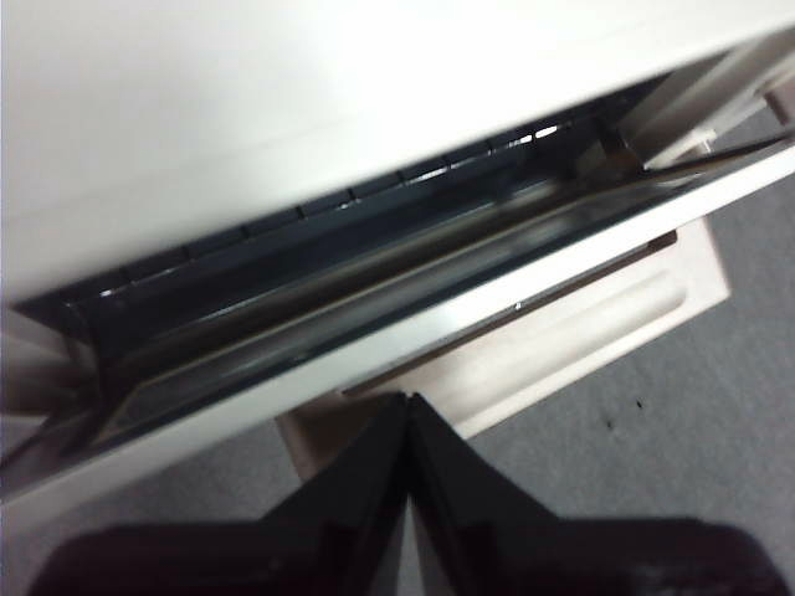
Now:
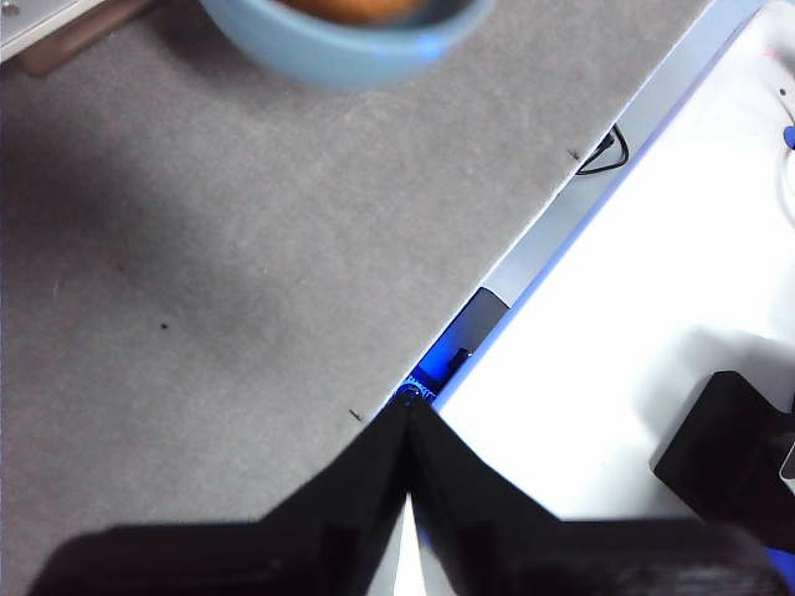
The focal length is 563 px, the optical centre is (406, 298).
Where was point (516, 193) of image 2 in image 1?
out of view
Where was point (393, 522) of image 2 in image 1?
on the gripper
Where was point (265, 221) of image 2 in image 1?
out of view
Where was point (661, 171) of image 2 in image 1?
out of view
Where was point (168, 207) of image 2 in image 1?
out of view
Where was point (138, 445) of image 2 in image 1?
out of view
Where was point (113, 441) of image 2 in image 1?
out of view
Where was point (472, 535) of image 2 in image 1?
on the gripper
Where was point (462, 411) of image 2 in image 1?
out of view
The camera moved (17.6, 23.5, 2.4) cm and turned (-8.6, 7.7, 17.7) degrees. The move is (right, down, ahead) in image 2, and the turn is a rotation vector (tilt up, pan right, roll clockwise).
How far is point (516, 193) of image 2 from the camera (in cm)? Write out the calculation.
Same point in image 1: out of view, so can't triangulate
Depth by eye ≈ 35.4 cm
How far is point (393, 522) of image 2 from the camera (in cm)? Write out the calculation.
Same point in image 1: it moves with the camera, so can't triangulate
Depth by eye ≈ 10.3 cm
